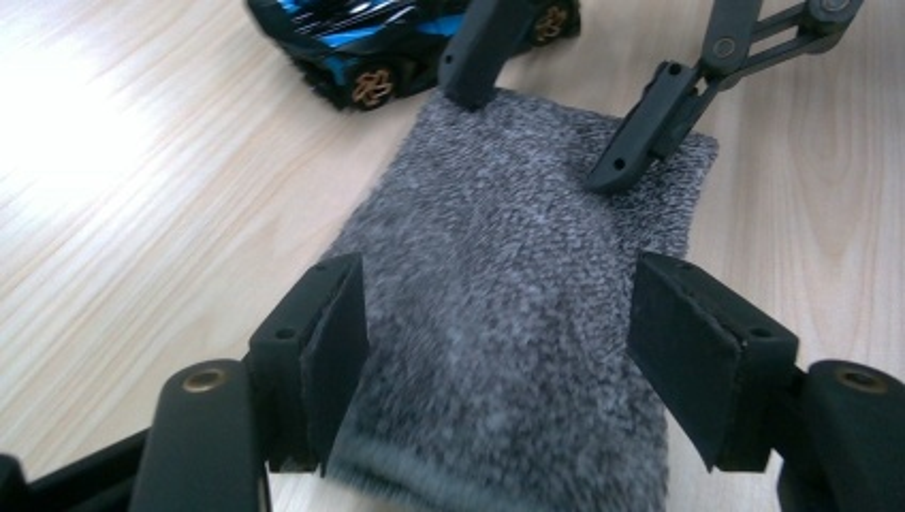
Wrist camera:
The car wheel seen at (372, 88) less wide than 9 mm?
No
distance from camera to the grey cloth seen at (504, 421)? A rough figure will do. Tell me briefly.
Estimated at 89 mm.
